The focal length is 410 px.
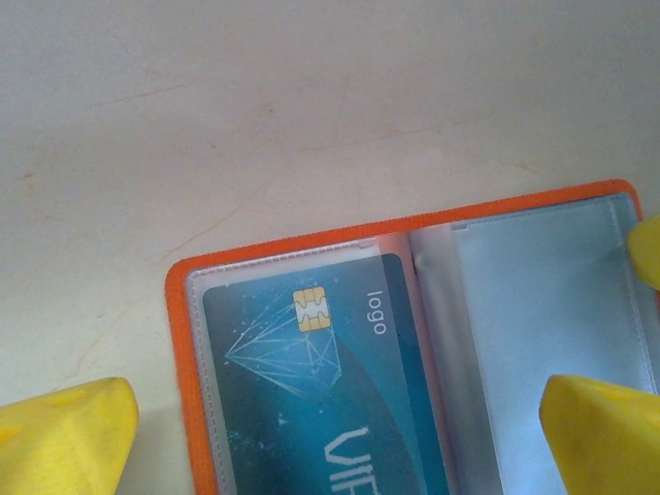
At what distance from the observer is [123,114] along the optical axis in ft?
0.388

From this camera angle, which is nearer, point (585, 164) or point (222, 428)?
point (222, 428)

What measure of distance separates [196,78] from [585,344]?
0.143 metres

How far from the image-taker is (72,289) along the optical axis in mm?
112

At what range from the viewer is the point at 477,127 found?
5.15 inches

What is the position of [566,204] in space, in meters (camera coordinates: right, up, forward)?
(0.076, 0.014, 0.129)

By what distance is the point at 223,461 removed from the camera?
110 mm

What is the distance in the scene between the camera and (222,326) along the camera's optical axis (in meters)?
0.114

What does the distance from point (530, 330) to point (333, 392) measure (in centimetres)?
6.1

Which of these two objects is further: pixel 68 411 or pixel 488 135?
pixel 488 135

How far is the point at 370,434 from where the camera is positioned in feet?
0.369

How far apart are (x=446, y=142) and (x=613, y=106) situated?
0.062m

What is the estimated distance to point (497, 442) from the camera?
11.4cm

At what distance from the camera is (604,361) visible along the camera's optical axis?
0.403 ft

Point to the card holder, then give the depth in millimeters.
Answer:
[177, 352], 113 millimeters

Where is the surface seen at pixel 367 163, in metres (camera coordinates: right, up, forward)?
(0.011, 0.026, 0.125)

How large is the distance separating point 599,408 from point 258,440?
82 mm

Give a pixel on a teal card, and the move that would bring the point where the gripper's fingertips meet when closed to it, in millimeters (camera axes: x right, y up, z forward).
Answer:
(310, 403), offset (-7, -9, 19)
